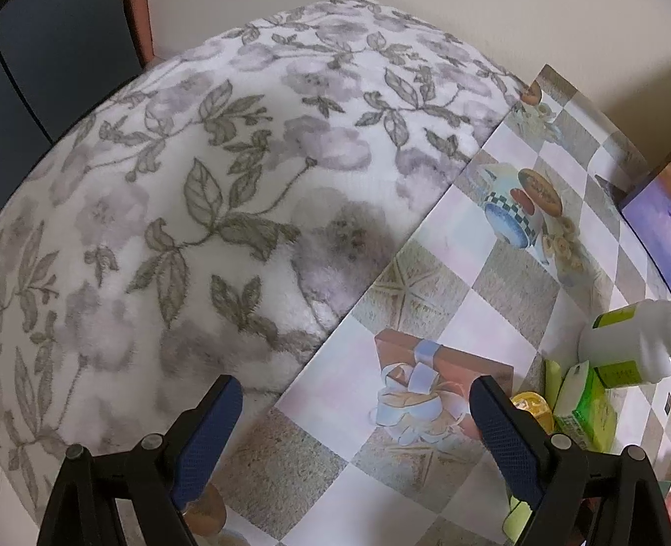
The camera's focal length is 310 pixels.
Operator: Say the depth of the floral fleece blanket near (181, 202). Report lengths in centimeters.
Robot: Depth: 17.2 centimeters.
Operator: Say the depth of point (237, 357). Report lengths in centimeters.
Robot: Depth: 14.5 centimeters.
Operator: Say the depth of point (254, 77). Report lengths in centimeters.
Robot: Depth: 22.2 centimeters.
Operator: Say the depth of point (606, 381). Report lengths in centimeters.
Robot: Depth: 13.8 centimeters.
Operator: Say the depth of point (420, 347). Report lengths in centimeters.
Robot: Depth: 15.8 centimeters.
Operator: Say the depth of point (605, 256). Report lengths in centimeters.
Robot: Depth: 20.7 centimeters.
